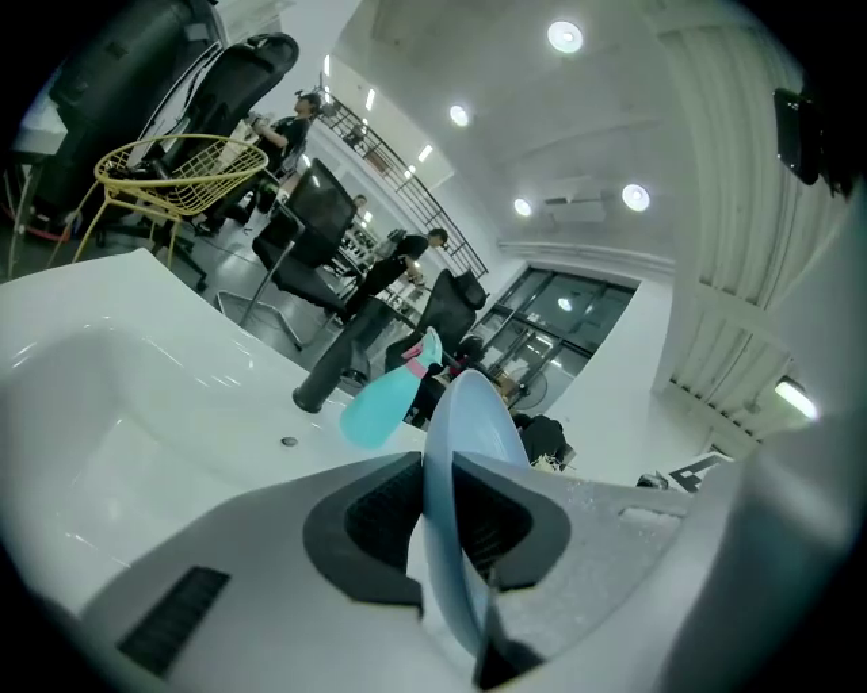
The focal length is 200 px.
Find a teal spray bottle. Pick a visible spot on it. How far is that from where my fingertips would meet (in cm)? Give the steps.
Where the fingertips would meet: at (443, 445), depth ≈ 11.0 cm
Teal spray bottle: at (377, 410), depth ≈ 27.7 cm
Forward = object depth − fingertip depth = 27.7 − 11.0 = 16.7 cm
Right of the fingertips ≈ -8.1 cm
Down from the fingertips ≈ 3.1 cm
Straight-line distance = √(forward² + right² + down²) = √(16.7² + (-8.1)² + 3.1²) = 18.8 cm
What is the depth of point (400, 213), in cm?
451.4
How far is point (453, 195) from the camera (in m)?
4.799
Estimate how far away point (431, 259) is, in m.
5.368
